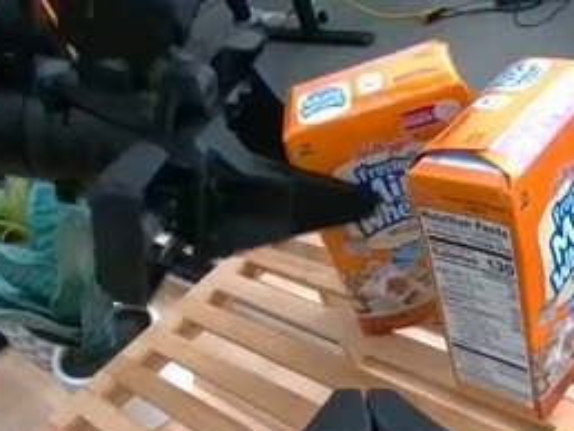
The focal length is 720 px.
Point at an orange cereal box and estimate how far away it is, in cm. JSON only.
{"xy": [515, 178], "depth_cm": 22.3}
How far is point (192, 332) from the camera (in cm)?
42.1
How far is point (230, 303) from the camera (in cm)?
42.9
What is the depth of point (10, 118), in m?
0.309
